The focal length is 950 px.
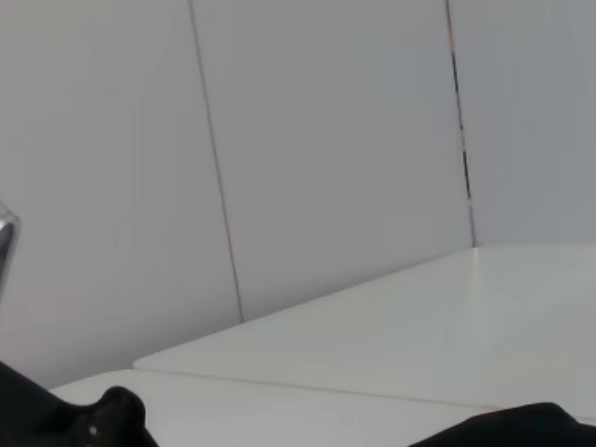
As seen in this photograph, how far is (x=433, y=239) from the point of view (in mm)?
1282

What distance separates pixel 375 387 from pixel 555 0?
66.6 cm

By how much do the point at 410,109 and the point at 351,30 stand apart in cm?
13.5

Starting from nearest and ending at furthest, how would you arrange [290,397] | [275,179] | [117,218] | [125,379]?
[290,397]
[125,379]
[117,218]
[275,179]

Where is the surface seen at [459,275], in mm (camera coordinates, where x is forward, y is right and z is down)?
(1142, 192, 62)

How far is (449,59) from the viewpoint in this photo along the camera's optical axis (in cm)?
130.3

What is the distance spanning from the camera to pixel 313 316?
102.0 centimetres

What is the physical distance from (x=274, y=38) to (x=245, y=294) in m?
0.30

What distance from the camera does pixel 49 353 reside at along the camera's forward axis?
36.40 inches

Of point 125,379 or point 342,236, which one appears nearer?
point 125,379

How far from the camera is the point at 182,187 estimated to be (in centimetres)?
102.8

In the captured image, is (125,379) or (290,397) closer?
(290,397)

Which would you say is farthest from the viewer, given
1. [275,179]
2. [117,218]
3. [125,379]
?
[275,179]

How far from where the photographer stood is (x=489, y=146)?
4.201ft

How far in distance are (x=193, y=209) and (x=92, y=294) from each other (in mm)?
150

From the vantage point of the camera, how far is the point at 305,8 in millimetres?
1145

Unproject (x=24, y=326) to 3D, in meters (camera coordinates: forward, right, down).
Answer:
(0.909, -0.260, 0.098)

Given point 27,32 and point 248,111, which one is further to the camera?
point 248,111

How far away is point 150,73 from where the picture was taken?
39.64 inches

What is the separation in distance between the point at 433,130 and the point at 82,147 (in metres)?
0.52

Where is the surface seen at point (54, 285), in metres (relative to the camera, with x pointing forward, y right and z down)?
(0.930, -0.237, 0.060)

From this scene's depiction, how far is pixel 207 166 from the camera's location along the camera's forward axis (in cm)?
105.0

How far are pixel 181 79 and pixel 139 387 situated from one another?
36.7cm
